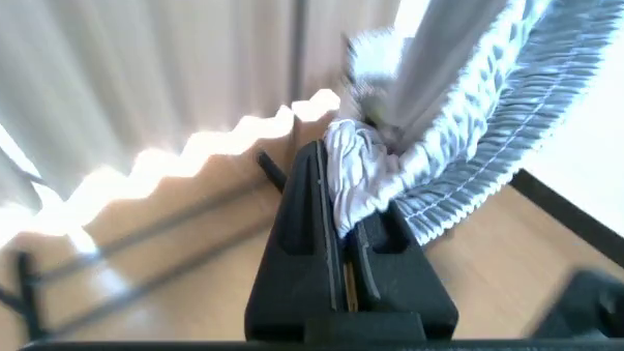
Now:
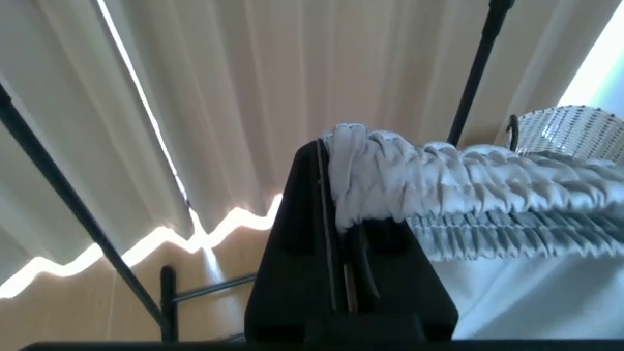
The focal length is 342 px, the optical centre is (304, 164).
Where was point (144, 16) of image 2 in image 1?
out of view
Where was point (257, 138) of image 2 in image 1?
[101, 88]
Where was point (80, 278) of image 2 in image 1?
out of view
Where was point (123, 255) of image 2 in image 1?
out of view
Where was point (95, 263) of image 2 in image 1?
out of view
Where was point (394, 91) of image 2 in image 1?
[245, 28]
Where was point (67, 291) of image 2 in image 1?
out of view
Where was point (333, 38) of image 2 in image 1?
out of view
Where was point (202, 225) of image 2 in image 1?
[58, 199]
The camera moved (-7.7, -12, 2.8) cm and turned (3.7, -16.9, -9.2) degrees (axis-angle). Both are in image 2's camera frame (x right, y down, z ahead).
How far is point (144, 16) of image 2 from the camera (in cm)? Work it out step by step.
Match in image 1: out of view, so can't triangulate
Estimated depth ≈ 68.8 cm
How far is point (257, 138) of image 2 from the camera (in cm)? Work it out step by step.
Match in image 1: (101, 88)
Lens distortion: small
With the camera's turn undone = (101, 88) rotated by (-3.7, 16.9, 9.2) degrees = (232, 98)
Disparity in y = 98 - 138 = -40 px
Pixels from centre = 98 - 164 = -66 px
Depth = (focal length * move down - pixels from centre * move ahead) / disparity = (342 * (-12) - (-66) * 2.8) / (-40) = (-4104 - (-184.8)) / (-40) = -3919.2 / (-40) = 98.0 cm
